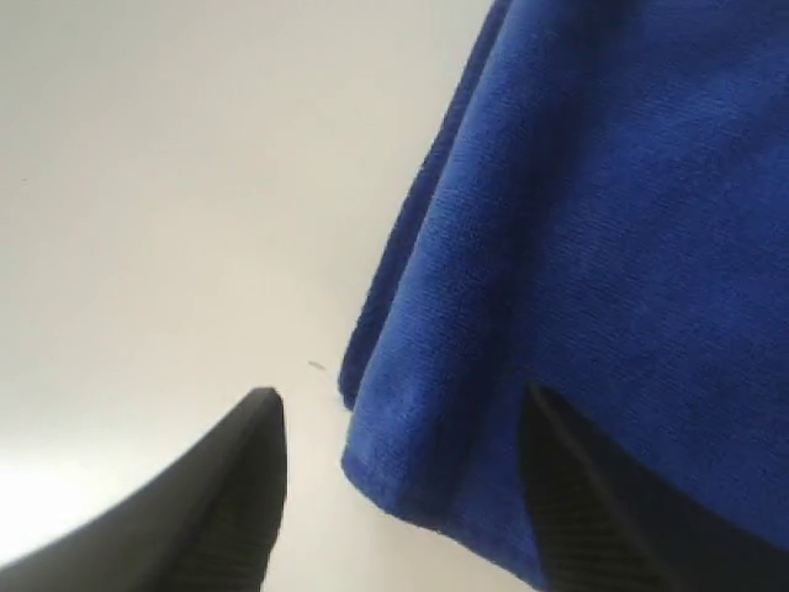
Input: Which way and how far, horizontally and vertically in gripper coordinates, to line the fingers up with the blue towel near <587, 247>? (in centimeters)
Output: right 4.7; up 2.4
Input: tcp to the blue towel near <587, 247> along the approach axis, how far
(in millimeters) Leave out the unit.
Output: 43
